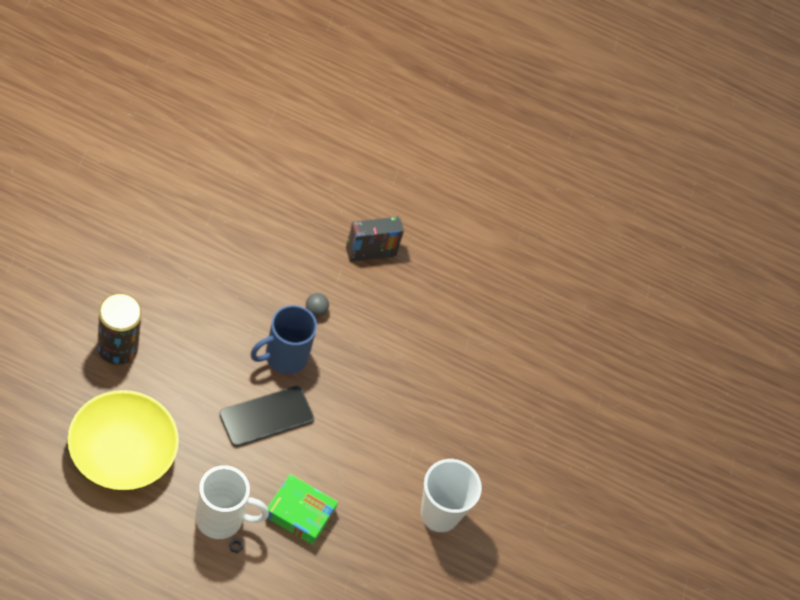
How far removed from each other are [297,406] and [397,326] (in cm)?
23.5

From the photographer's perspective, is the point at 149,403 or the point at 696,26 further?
the point at 696,26

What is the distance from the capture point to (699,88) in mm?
3499

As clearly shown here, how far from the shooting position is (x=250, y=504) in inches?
111.71

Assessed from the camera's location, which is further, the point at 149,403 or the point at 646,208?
the point at 646,208

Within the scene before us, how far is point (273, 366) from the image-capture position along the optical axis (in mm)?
3054

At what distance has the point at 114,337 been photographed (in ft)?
9.63

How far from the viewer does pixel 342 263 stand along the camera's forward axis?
318.2 centimetres

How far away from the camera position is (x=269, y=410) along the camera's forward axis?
3012 millimetres

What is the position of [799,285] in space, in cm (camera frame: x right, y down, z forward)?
(70.5, -2.6, 331.4)

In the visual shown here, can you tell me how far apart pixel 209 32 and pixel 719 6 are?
98.7 centimetres

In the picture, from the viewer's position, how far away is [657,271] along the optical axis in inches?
129.10

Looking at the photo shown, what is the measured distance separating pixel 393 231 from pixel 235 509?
22.98 inches

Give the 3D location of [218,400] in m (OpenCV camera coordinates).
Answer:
(-0.291, 0.161, 3.015)

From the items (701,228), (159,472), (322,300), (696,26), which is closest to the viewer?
(159,472)

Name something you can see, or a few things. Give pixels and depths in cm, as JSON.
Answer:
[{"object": "cup", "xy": [448, 494], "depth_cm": 298.0}, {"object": "ball", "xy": [317, 304], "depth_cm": 309.0}]

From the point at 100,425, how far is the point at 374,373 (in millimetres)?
456

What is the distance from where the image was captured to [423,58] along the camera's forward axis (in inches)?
134.97
